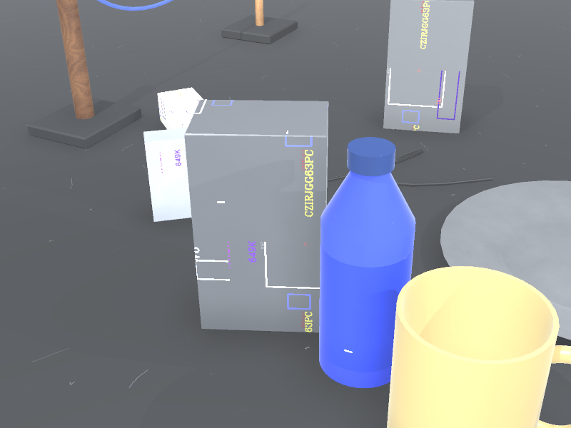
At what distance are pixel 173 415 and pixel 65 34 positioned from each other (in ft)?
1.730

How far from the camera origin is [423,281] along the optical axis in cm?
46.1

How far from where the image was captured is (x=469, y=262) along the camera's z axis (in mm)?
634

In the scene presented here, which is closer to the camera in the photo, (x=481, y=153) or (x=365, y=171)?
(x=365, y=171)

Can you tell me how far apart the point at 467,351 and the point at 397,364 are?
0.083m

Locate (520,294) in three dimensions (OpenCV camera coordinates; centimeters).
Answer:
(14.5, 5.0, 45.6)

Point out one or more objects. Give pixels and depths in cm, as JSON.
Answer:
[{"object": "box", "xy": [258, 212], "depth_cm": 52.4}]

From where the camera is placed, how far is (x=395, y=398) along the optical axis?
450 millimetres

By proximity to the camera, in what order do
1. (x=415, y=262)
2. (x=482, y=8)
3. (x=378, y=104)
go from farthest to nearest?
(x=482, y=8) > (x=378, y=104) > (x=415, y=262)

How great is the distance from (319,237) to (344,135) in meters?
0.383

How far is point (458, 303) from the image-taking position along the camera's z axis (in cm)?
48.0

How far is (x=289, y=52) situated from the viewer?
1.174m

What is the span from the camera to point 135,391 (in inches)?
20.60

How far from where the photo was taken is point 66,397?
519 mm

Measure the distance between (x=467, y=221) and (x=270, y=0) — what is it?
0.896 metres

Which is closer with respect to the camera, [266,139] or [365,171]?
[365,171]

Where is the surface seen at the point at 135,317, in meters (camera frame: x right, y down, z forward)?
(-0.121, 0.083, 0.596)

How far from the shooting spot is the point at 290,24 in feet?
4.124
